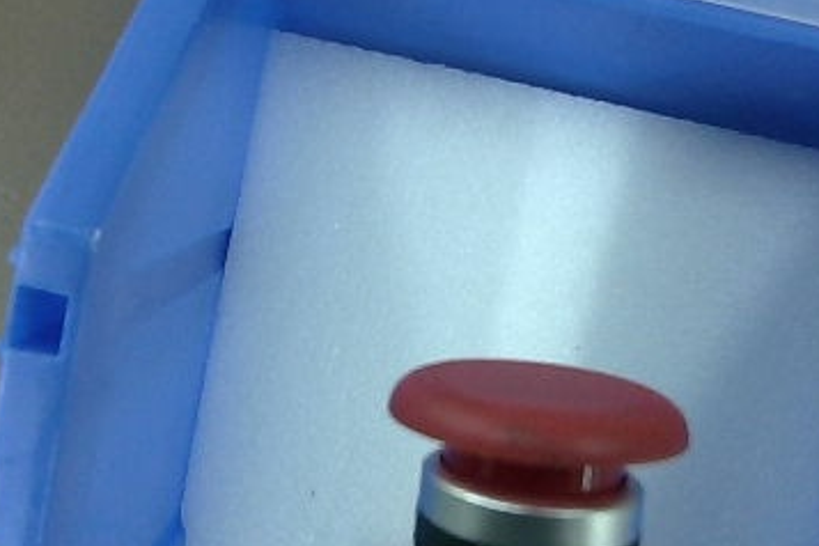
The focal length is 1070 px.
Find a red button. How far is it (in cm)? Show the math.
Pixel: (537, 432)
Opposite edges: (391, 411), (677, 452)
Apparent span = sqrt((677 - 391)^2 + (452 - 411)^2) = 289 px
Actual span ≈ 4.2 cm
Depth = focal length * actual span / apparent span = 1070 * 4.2 / 289 = 15.6 cm
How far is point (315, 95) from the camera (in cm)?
27.2
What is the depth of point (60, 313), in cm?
17.3
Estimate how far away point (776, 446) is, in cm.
27.9
